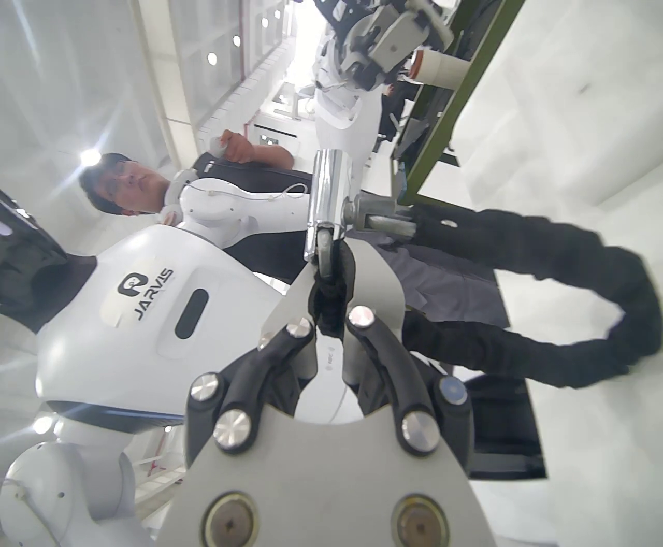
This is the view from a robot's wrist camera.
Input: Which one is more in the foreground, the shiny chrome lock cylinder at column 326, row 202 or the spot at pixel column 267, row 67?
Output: shiny chrome lock cylinder at column 326, row 202
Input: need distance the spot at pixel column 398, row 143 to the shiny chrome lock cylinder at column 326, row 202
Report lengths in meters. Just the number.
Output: 1.079
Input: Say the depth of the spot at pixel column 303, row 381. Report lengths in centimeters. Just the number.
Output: 8.5
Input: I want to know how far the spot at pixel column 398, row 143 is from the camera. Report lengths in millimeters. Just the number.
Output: 1033
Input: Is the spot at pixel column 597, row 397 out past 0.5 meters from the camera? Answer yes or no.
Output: No
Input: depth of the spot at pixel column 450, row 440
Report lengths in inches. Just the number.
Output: 2.3
